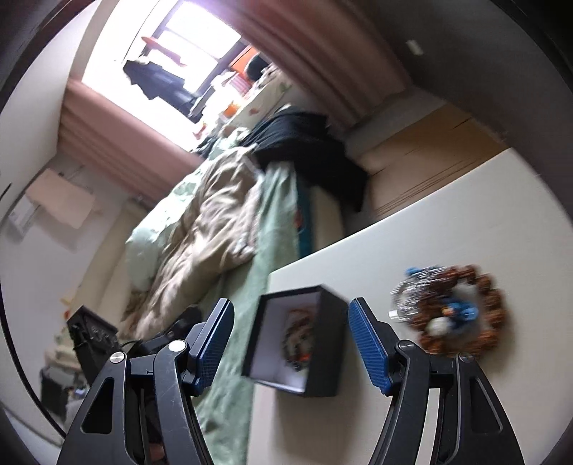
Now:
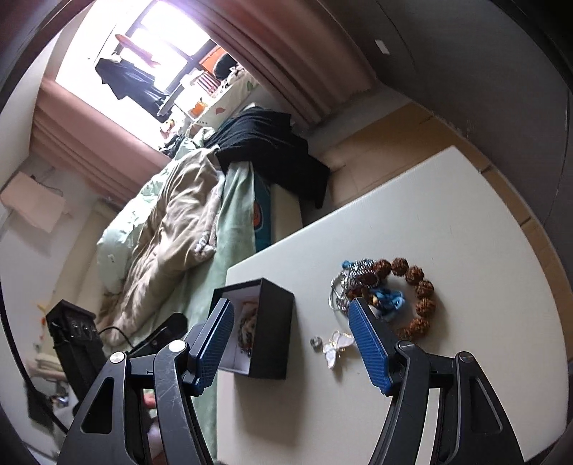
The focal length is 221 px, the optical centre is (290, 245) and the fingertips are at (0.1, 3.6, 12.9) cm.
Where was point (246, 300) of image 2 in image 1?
[295, 308]
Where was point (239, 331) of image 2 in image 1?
[283, 342]
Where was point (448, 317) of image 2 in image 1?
[517, 330]
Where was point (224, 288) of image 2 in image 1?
[272, 295]
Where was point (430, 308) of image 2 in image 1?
[501, 320]
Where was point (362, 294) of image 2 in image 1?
[433, 304]
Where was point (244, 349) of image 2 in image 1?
[290, 362]
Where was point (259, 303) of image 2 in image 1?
[315, 313]
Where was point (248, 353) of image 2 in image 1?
[295, 366]
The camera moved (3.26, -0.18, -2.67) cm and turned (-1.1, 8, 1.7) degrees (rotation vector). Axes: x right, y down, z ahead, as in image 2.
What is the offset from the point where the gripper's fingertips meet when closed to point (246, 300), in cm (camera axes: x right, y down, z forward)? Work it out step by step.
In image 1: (295, 308)
Lens distortion: small
Corrected for the turn = (295, 308) rotated by (1.1, -8, -1.7) degrees = (266, 304)
Disparity in x = 266 - 246 = 20 px
Pixels from centre = 266 - 290 = -24 px
Depth = (focal length × move right - pixels from centre × move ahead) / disparity = (221 × 3.26 - (-24) × (-2.67)) / 20 = (720.46 - 64.08) / 20 = 656.38 / 20 = 32.8 cm
Right of the camera ≈ -6.6 cm
Down from the camera ≈ 8.4 cm
From the fingertips = (right, down, depth) - fingertips = (-6.6, 8.4, 32.8) - (0.1, 3.6, 12.9) = (-6.7, 4.8, 19.9) cm
Between the fingers? no
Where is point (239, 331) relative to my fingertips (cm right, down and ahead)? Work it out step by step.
In image 1: (283, 342)
Lens distortion: too large to triangulate
Estimated depth ≈ 30.4 cm
Right of the camera ≈ -7.6 cm
Down from the camera ≈ 12.7 cm
From the fingertips = (right, down, depth) - fingertips = (-7.6, 12.7, 30.4) - (0.1, 3.6, 12.9) = (-7.7, 9.1, 17.5) cm
Between the fingers? no
